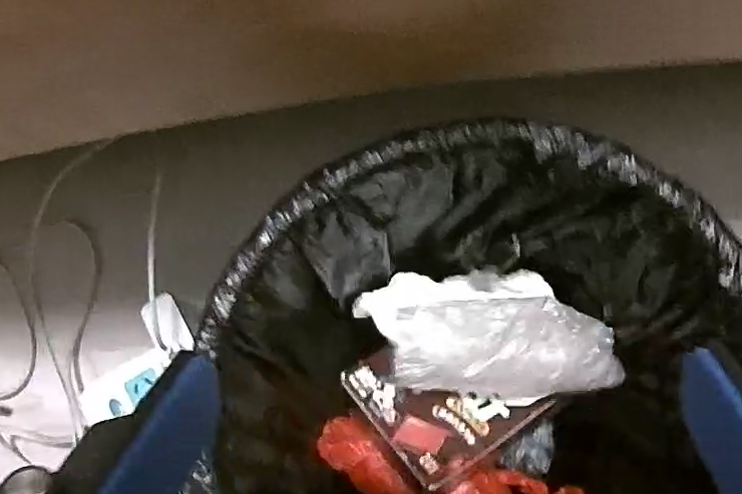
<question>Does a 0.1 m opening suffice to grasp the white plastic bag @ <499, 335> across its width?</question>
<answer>yes</answer>
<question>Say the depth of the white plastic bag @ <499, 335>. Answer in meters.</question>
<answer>about 0.356 m</answer>
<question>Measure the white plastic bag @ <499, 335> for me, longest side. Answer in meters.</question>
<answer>about 0.136 m</answer>
